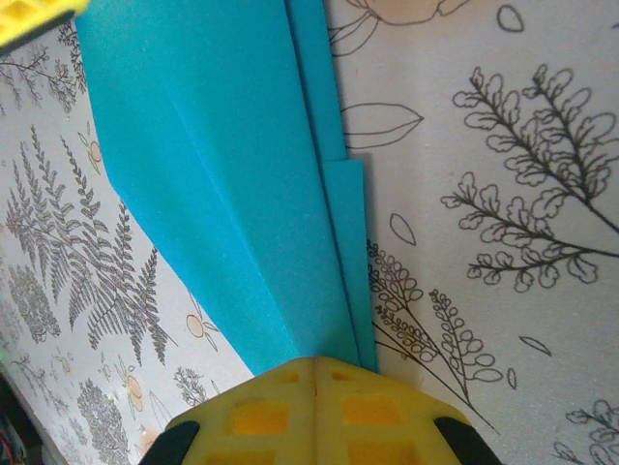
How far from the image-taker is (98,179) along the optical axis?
14.1cm

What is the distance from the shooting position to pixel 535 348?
0.205 feet

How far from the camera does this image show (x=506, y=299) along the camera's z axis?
0.06 meters

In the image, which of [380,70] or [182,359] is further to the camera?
[182,359]

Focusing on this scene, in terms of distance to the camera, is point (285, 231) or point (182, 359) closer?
point (285, 231)

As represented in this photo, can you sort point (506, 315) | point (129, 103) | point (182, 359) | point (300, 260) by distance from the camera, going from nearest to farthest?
point (506, 315)
point (300, 260)
point (129, 103)
point (182, 359)

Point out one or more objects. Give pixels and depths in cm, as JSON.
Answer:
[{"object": "creased teal-blue paper plane", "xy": [232, 194], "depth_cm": 9.2}]

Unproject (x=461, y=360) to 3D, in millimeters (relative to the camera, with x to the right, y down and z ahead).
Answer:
(28, 24, 71)

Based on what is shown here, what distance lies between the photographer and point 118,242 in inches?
5.58

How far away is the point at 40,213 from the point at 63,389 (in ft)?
0.38

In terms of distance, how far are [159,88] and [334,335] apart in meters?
0.08

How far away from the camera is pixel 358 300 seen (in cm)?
8.0

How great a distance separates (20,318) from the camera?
0.25m

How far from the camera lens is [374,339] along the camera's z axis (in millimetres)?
82

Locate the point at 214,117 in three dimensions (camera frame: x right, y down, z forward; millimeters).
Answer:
(-23, -27, 88)

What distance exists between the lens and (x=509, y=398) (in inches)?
2.64

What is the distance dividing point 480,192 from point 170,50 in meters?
0.08

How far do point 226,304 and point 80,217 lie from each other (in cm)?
9.2
